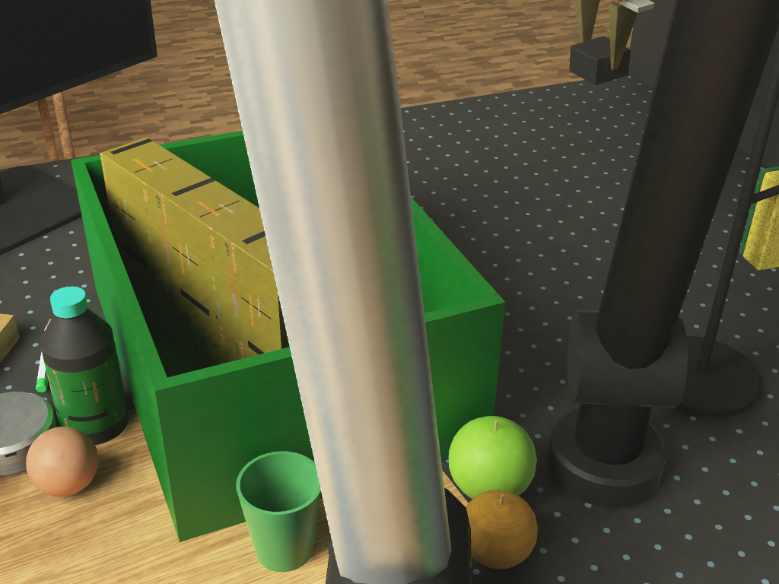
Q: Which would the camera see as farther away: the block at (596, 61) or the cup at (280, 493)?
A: The block
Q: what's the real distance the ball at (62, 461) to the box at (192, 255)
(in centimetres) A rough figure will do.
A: 22 cm
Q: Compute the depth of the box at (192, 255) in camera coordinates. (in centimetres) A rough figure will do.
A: 93 cm
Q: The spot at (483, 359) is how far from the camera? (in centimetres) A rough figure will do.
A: 87 cm
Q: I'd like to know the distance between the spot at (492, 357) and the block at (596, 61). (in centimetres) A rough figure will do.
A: 35 cm
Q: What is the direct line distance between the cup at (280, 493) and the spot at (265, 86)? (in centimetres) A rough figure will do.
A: 47 cm
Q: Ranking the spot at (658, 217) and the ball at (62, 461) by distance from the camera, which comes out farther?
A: The ball at (62, 461)
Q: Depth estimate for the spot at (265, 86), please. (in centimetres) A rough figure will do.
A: 44 cm
